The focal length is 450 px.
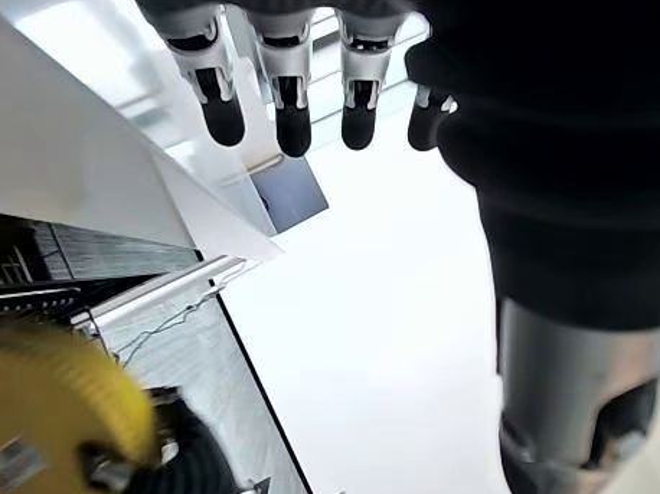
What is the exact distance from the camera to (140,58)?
15.6 centimetres

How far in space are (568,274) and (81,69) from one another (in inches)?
4.48

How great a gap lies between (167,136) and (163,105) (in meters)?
0.012

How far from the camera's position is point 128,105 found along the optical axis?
0.136 metres

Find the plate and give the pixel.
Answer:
(7, 454)

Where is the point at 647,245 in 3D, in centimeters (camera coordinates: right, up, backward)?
(4.8, 0.0, -6.5)

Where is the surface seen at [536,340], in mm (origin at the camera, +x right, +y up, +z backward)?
(40, -18, -85)

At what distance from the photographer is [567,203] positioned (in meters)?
0.063

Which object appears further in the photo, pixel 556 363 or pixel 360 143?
pixel 360 143

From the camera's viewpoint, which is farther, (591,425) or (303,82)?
(303,82)

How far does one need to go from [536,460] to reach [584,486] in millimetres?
17

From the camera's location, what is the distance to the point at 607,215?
61mm

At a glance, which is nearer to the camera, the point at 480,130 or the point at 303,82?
the point at 480,130

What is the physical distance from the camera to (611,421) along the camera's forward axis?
3.91 inches

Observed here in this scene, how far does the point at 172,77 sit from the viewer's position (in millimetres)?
199

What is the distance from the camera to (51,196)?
176mm

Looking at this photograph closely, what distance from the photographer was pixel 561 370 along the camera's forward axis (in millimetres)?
87

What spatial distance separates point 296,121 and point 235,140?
0.032m
